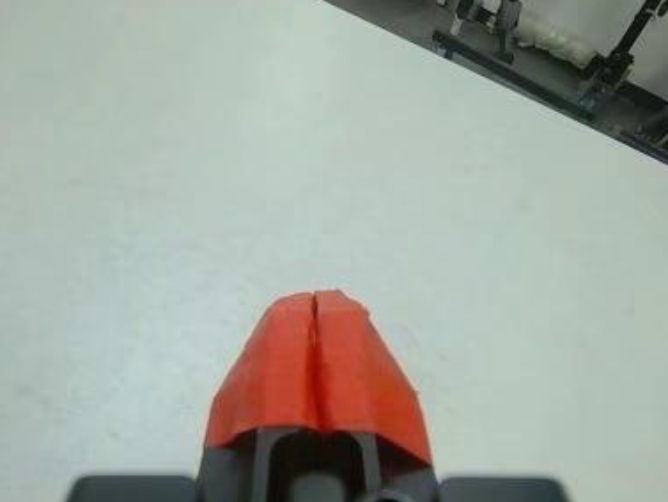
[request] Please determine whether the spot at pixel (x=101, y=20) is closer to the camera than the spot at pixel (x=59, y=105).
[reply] No
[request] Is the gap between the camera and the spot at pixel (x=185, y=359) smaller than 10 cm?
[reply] No
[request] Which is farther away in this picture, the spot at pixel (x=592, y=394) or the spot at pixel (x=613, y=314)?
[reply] spot at pixel (x=613, y=314)
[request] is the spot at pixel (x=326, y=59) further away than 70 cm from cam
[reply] No
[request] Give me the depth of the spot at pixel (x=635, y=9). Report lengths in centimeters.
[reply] 304.8
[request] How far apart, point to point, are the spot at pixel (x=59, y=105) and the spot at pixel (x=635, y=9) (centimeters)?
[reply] 341.8
